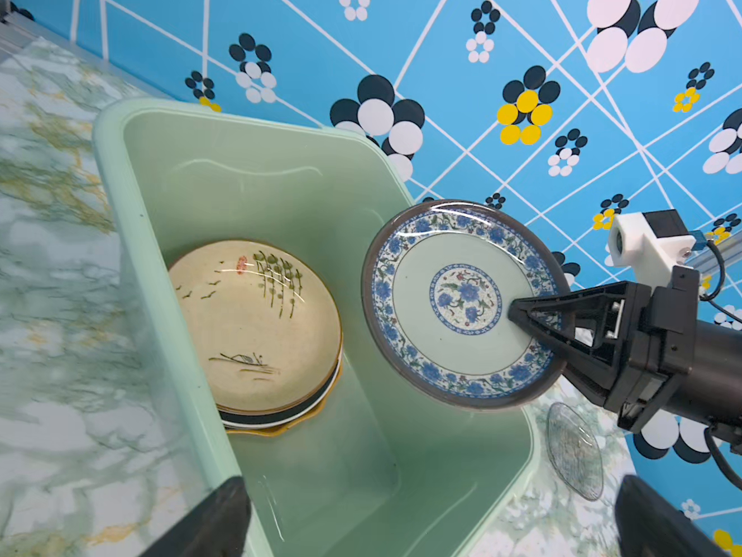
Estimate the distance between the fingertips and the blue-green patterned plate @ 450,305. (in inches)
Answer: Around 7.2 in to the blue-green patterned plate @ 450,305.
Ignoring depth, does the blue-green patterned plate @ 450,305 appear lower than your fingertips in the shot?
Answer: No.
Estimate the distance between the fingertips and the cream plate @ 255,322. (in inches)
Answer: Around 13.7 in to the cream plate @ 255,322.
